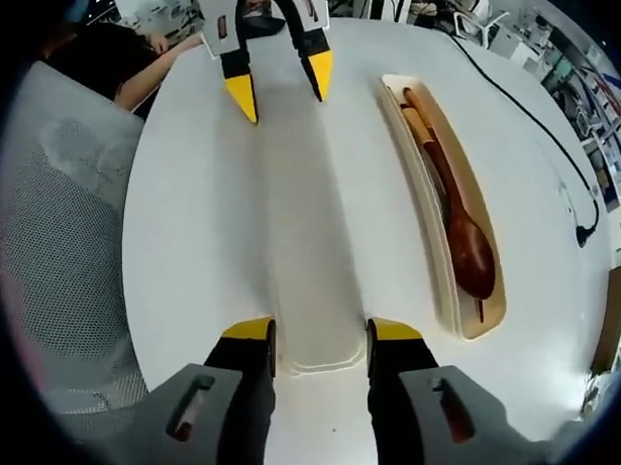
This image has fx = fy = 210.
From where the camera is, is pixel [239, 91] the more distant one compared to pixel [436, 65]? (Y/N)
Answer:
N
which one closer to camera, pixel [235, 134] or the white lid at [301, 242]?
Answer:
white lid at [301, 242]
From the camera, how far is pixel [273, 284] in metres? Number only.
Answer:
0.140
Please tell me the depth of pixel [348, 165] as seen from the camera. In metres, please. Number only.
Answer:
0.161
Looking at this photo, what's the depth of pixel [436, 195] in metres? Number only.
Answer:
0.152
Could you estimate how far pixel [238, 152] is from the camera in metres? Number only.
Answer:
0.168
